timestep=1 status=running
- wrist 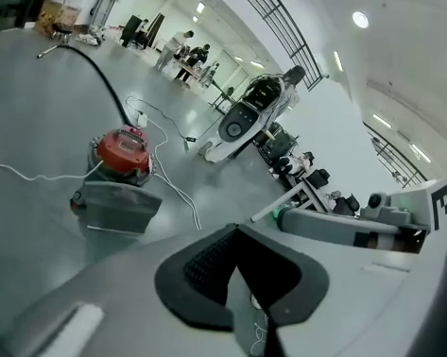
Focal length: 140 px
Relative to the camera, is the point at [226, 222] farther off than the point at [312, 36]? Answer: Nope
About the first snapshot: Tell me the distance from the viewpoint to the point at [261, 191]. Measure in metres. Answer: 2.42m.
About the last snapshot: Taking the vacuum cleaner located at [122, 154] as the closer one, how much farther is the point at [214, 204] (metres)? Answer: Depth difference is 0.93m.
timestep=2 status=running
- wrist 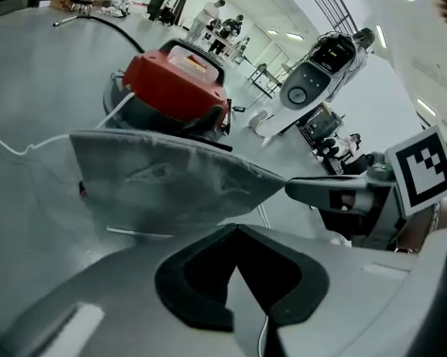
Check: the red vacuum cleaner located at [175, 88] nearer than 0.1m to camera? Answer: Nope
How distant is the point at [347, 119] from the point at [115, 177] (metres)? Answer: roughly 4.76m
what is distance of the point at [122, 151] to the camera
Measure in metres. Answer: The depth is 0.13m.
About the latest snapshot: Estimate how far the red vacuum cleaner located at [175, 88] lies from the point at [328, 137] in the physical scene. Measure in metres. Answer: ~4.00m
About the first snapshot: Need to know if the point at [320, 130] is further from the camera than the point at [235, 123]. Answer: Yep
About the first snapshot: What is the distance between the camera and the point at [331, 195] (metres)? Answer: 2.94m from the camera.
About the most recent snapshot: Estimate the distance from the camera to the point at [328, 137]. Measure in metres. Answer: Roughly 2.97m from the viewpoint.
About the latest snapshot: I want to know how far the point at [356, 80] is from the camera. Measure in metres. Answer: Roughly 2.65m from the viewpoint.
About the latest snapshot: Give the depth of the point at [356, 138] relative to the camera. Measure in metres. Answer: Roughly 2.55m from the viewpoint.
